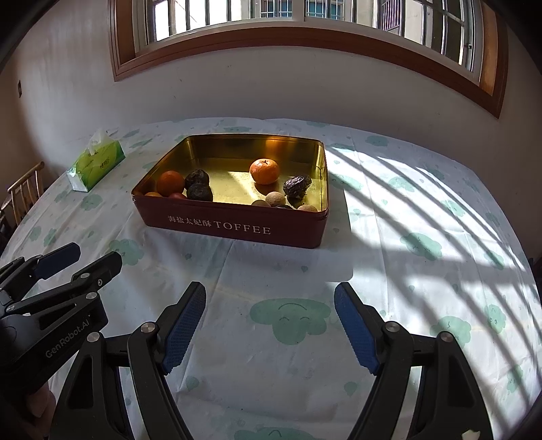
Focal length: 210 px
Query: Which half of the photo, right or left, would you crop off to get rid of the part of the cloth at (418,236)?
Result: right
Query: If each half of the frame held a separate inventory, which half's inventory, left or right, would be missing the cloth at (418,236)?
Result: left
